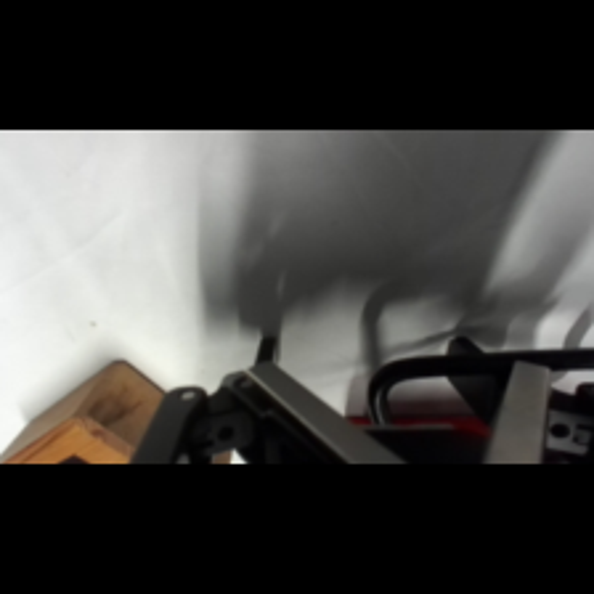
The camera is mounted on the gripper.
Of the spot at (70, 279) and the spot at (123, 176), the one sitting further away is the spot at (70, 279).
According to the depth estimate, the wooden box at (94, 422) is 14.1 centimeters from the camera.
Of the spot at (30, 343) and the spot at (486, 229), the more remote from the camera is the spot at (30, 343).
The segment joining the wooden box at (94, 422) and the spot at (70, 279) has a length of 6.5 centimeters.
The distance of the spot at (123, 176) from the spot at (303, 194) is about 6.8 centimeters.
